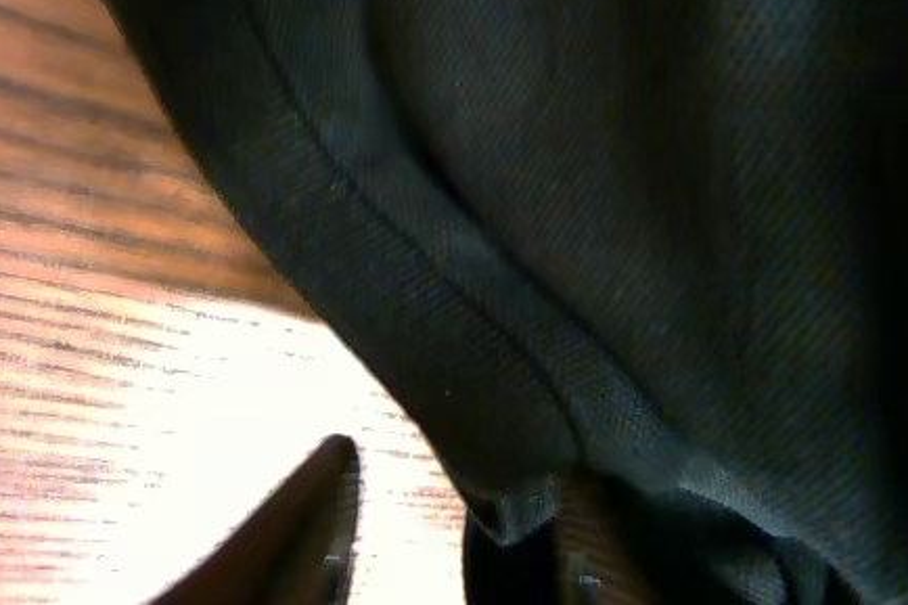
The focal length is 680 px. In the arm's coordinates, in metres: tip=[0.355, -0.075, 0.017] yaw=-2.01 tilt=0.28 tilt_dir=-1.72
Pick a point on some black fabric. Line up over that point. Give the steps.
Black fabric: pixel (655, 122)
Spot straight below the gripper: (458, 470)
Error right in the image ≈ 0.019 m
Error up in the image ≈ 0.050 m
Image right, in the arm's axes = (cos(yaw), sin(yaw)) = (cos(-2.01), sin(-2.01)) = (-0.425, -0.905)
Image up, in the arm's axes = (-sin(yaw), cos(yaw)) = (0.905, -0.425)
Move = error right · image right + error up · image up = 0.019 · (-0.425, -0.905) + 0.050 · (0.905, -0.425) = (0.037, -0.038) m
New position = tip + move = (0.355, -0.075) + (0.037, -0.038) = (0.392, -0.113) m
Distance to move = √(0.037² + (-0.038)²) = 0.053 m
Lined up already (within 0.02 m)? 0.053 ≥ 0.02, so no
